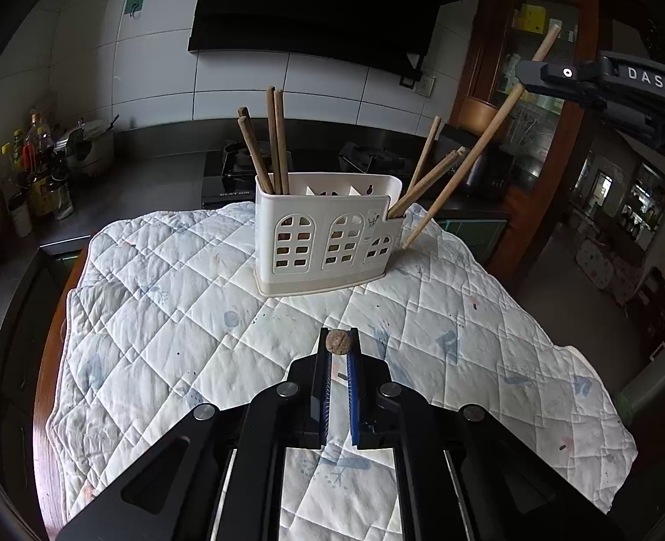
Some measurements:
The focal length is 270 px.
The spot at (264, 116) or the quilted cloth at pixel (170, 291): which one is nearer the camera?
The quilted cloth at pixel (170, 291).

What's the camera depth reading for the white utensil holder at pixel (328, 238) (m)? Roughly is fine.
Approximately 0.32 m.

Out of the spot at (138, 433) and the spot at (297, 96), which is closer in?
The spot at (138, 433).

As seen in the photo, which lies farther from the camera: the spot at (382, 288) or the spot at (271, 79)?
The spot at (271, 79).

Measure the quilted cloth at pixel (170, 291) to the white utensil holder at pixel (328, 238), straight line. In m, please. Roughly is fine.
Approximately 0.22 m.

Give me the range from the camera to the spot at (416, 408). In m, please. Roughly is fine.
Approximately 0.07 m.

